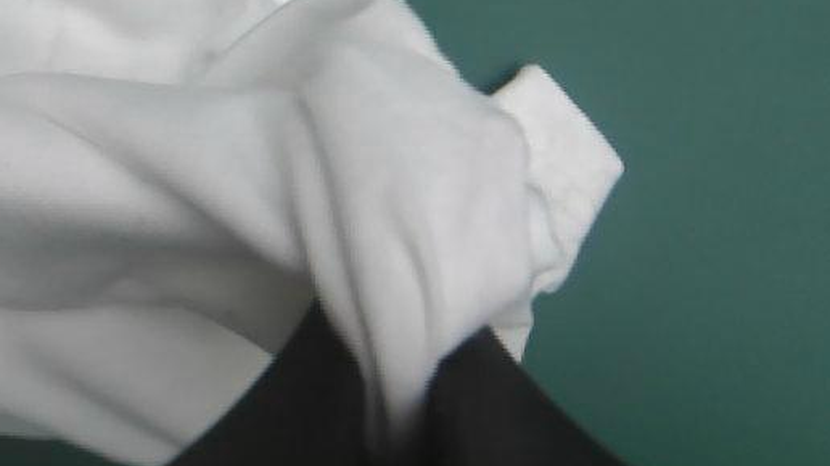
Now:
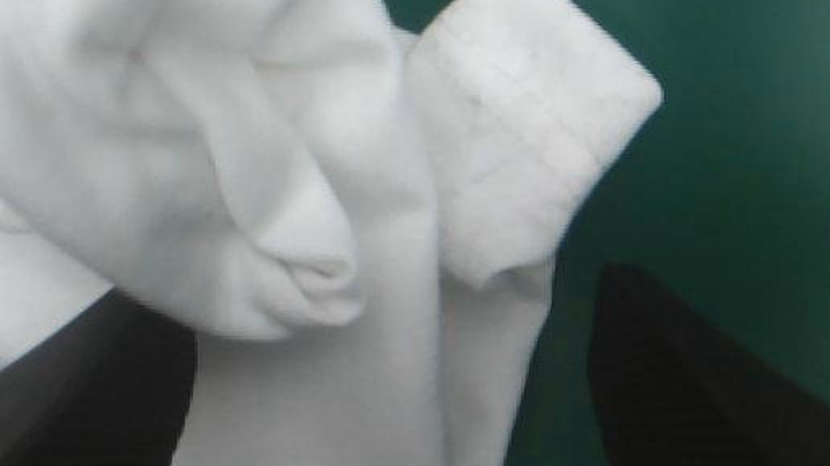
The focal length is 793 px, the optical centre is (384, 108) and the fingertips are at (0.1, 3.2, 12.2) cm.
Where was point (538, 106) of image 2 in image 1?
[558, 173]
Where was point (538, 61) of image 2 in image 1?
[556, 143]
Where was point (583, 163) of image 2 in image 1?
[588, 212]
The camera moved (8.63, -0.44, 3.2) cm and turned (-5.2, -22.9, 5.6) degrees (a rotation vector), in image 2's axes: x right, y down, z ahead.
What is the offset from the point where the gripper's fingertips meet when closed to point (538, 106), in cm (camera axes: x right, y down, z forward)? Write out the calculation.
Match in image 1: (558, 173)
Lens distortion: small
Without the rotation = (558, 173) rotated by (5.2, 22.9, -5.6) degrees = (947, 67)
Disparity in x = 947 - 538 = 409 px
Pixels from centre = 947 - 384 = 563 px
Depth = (focal length × move right - pixels from centre × move ahead) / disparity = (793 × 8.63 - 563 × 3.2) / 409 = (6843.59 - 1801.6) / 409 = 5041.99 / 409 = 12.3 cm
Right of the camera = (x - centre x) × depth / focal length = (538 - 384) × 12.3 / 793 = 2.4 cm
Down from the camera = (y - centre y) × depth / focal length = (106 - 108) × 12.3 / 793 = 0.0 cm
Offset = (right, down, depth) - fingertips = (2.4, 0.0, 12.3) - (0.1, 3.2, 12.2) = (2.3, -3.2, 0.1) cm
Between the fingers? no
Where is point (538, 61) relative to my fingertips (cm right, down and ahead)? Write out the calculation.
Match in image 1: (556, 143)
Lens distortion: small
Without the rotation = (556, 143) rotated by (5.2, 22.9, -5.6) degrees = (942, 32)
Disparity in x = 942 - 538 = 404 px
Pixels from centre = 942 - 384 = 558 px
Depth = (focal length × move right - pixels from centre × move ahead) / disparity = (793 × 8.63 - 558 × 3.2) / 404 = (6843.59 - 1785.6) / 404 = 5057.99 / 404 = 12.5 cm
Right of the camera = (x - centre x) × depth / focal length = (538 - 384) × 12.5 / 793 = 2.4 cm
Down from the camera = (y - centre y) × depth / focal length = (61 - 108) × 12.5 / 793 = -0.7 cm
Offset = (right, down, depth) - fingertips = (2.4, -0.7, 12.5) - (0.1, 3.2, 12.2) = (2.3, -3.9, 0.3) cm
Between the fingers? no
